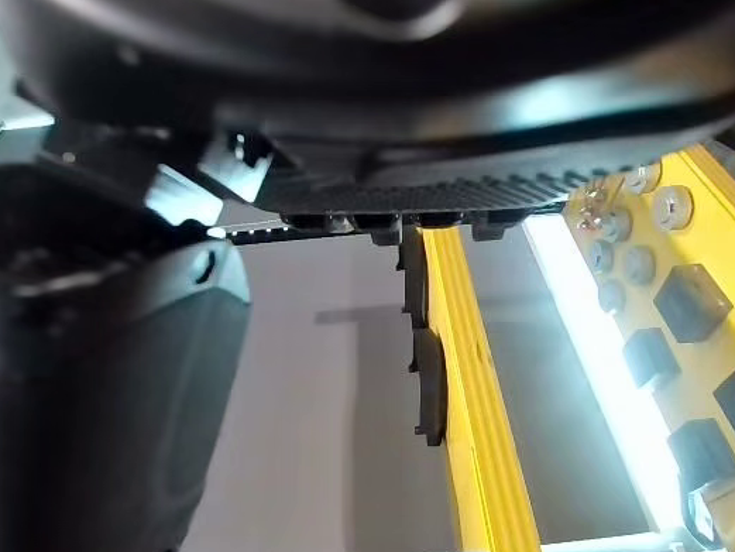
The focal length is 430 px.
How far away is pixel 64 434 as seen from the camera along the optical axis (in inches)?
1.75

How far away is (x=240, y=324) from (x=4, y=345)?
1.36 inches

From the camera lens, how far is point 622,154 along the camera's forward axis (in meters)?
0.061

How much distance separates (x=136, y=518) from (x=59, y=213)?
0.044 m

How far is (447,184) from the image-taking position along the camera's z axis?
0.232 feet

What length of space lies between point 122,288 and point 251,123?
25 millimetres

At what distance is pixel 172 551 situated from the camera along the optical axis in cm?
7.0

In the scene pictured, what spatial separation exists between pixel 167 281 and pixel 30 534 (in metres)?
0.031

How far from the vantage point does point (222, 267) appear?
0.213ft

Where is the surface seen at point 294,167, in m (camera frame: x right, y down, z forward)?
(-0.011, -0.016, 0.065)

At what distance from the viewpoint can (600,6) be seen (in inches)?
1.82

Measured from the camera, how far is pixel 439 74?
0.165 feet

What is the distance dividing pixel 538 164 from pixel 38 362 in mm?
67

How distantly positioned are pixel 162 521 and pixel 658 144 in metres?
0.092

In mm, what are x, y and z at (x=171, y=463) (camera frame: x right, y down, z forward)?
(-30, 29, 65)

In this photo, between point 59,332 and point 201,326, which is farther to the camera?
point 201,326

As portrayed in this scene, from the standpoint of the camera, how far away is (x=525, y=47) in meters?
0.048

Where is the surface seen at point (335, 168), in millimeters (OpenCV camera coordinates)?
(-5, -16, 66)

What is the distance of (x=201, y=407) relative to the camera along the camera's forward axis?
0.068 metres
